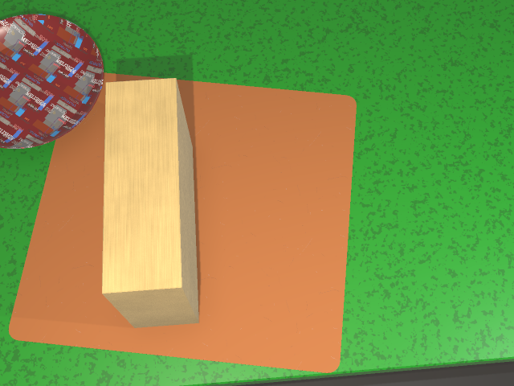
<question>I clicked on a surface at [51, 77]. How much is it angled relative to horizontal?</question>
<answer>about 0°</answer>
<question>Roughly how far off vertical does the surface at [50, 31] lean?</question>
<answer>about 54°</answer>
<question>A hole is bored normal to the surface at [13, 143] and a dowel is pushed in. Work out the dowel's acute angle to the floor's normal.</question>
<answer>about 40°</answer>
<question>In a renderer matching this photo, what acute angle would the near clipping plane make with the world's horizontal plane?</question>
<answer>about 22°</answer>
